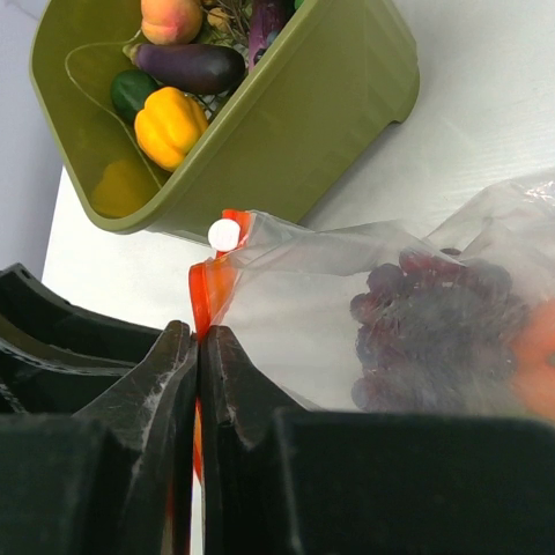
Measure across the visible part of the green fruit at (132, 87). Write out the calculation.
Real size ≈ 5.6 cm
Edges: (116, 111), (144, 72)
Apparent size = sqrt((144 - 116)^2 + (111 - 72)^2) = 48 px
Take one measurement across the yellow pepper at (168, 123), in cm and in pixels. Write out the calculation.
Real size ≈ 6.9 cm
Edges: (147, 153), (188, 97)
Apparent size = sqrt((188 - 147)^2 + (153 - 97)^2) = 69 px
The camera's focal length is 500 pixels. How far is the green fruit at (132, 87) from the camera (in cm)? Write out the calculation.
Distance = focal length * real size / apparent size = 500 * 5.6 / 48 = 58.3 cm
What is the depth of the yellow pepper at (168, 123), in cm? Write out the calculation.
Distance = focal length * real size / apparent size = 500 * 6.9 / 69 = 50.0 cm
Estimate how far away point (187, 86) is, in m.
0.519
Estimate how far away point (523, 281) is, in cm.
30.7
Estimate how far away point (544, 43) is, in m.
0.346
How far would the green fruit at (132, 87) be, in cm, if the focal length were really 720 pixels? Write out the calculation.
Distance = focal length * real size / apparent size = 720 * 5.6 / 48 = 84.0 cm
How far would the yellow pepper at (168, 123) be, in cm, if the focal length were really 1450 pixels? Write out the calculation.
Distance = focal length * real size / apparent size = 1450 * 6.9 / 69 = 145.0 cm
